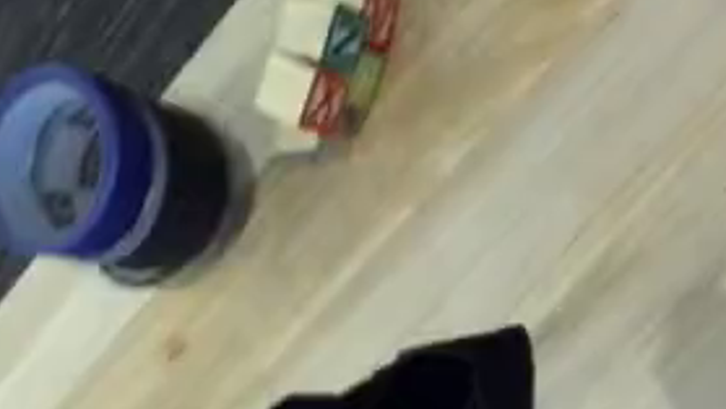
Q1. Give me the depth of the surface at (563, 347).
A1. Approximately 0.456 m.

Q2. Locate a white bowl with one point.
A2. Not in this picture.

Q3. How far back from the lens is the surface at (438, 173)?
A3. Approximately 0.507 m.

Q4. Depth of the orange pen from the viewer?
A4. Not in the image.

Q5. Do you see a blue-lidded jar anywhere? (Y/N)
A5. Y.

